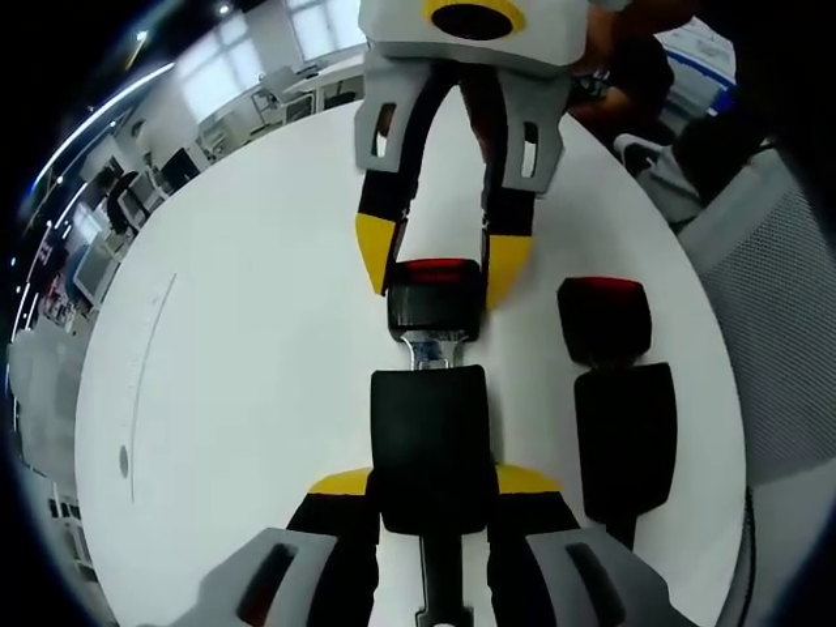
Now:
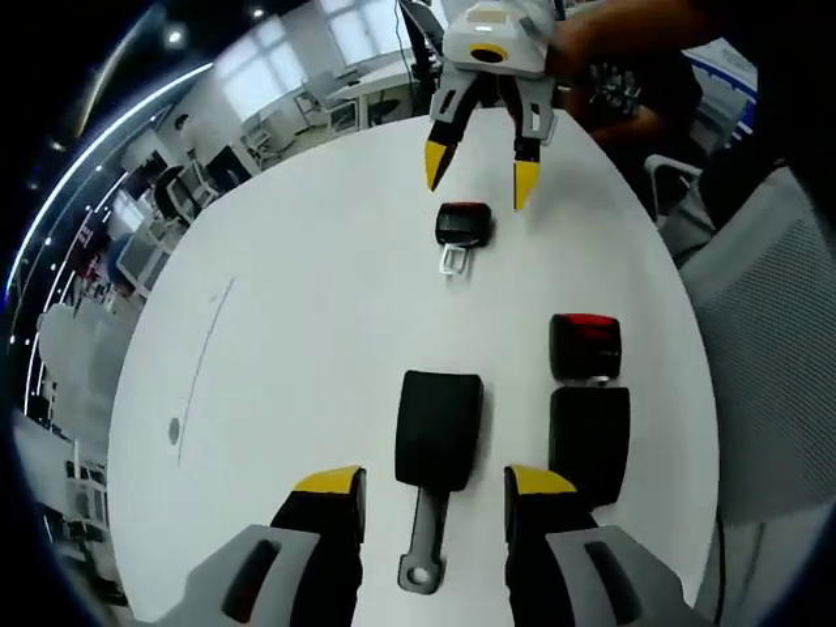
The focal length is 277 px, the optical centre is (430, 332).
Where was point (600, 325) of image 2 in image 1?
[622, 290]
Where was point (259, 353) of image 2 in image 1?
[198, 362]
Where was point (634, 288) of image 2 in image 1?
[636, 252]
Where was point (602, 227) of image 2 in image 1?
[590, 190]
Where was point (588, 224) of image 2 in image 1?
[574, 186]
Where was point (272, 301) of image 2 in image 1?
[211, 298]
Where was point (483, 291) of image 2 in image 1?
hidden
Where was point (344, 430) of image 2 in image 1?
[303, 454]
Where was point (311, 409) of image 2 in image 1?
[260, 429]
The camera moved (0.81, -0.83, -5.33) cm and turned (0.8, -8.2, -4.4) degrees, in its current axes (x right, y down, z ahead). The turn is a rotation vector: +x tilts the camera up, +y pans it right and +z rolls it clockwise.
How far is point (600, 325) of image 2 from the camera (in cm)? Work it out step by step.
Match in image 1: (622, 290)
Lens distortion: too large to triangulate
Depth by eye: about 16.1 cm
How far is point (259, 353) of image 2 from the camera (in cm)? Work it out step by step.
Match in image 1: (198, 362)
Lens distortion: too large to triangulate
Depth by eye: about 26.4 cm
